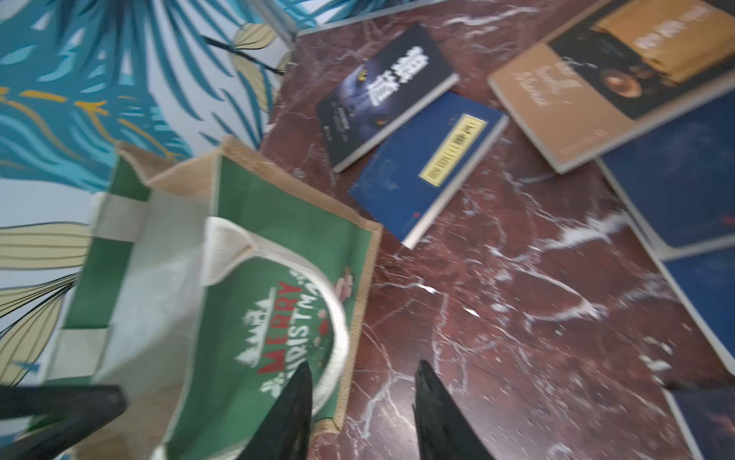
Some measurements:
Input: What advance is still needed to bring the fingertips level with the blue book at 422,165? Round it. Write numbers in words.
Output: twenty-eight centimetres
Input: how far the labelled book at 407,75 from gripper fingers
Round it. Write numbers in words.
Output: thirty-nine centimetres
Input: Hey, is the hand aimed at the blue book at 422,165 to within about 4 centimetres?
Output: no
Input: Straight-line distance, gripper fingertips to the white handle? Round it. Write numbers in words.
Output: twelve centimetres
